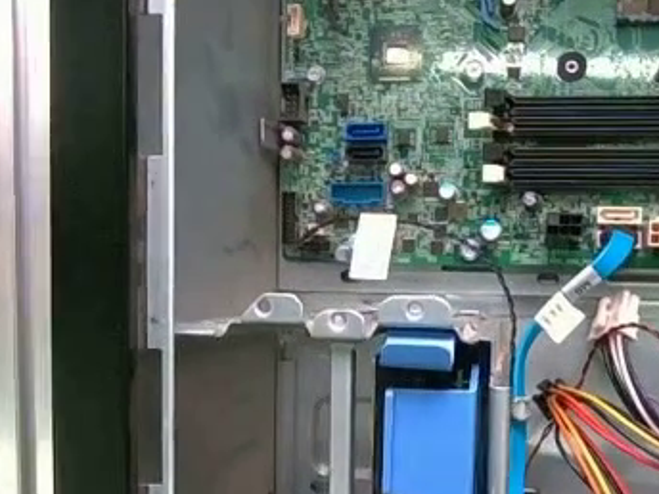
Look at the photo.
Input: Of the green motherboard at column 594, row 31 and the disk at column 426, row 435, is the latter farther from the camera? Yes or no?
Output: No.
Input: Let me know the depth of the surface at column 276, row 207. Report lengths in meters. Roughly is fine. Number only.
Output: 0.34
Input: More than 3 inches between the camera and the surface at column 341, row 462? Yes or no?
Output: Yes.
